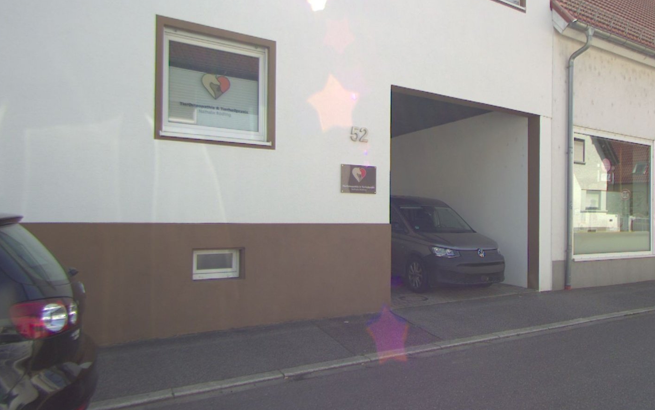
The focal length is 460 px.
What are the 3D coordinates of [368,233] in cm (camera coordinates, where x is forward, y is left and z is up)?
(689, -62, -42)

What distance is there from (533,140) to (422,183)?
3.71 m

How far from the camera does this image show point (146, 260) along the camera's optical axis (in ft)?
18.2

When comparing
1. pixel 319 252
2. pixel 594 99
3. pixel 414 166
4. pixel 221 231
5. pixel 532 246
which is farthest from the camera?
pixel 414 166

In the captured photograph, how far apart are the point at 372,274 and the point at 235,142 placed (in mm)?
2701

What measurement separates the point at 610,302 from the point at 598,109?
4.34 meters

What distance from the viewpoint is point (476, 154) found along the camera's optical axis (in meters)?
10.2

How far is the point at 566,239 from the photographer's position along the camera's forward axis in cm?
894

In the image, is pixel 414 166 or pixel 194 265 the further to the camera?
pixel 414 166

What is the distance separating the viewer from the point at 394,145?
1331 centimetres

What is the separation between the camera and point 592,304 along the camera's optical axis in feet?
24.4

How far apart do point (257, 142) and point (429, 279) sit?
4.07 metres

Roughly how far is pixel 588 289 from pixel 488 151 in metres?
3.46

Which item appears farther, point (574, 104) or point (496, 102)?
point (574, 104)

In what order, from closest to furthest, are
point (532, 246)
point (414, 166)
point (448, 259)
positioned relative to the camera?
point (448, 259) → point (532, 246) → point (414, 166)

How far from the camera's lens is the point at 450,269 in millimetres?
7827

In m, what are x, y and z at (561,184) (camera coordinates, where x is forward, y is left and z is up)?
(9.04, -4.84, 0.41)

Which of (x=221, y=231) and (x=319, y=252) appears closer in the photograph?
(x=221, y=231)

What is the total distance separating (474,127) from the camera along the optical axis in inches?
408

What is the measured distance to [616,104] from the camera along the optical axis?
9964mm

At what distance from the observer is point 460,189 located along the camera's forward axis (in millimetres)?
10732

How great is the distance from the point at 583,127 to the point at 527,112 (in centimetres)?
165

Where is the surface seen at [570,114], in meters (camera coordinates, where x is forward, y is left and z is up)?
(9.23, -5.14, 1.85)
